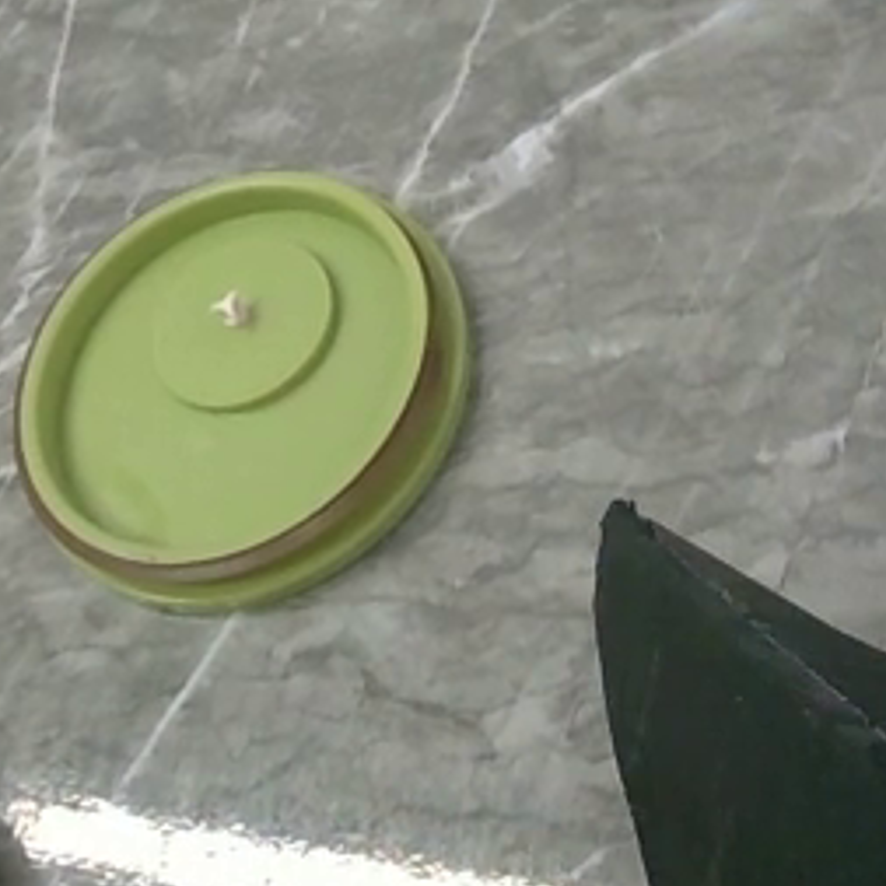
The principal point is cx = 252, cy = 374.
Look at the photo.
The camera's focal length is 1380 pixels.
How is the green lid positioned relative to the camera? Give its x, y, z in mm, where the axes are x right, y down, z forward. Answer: (-2, 2, 319)
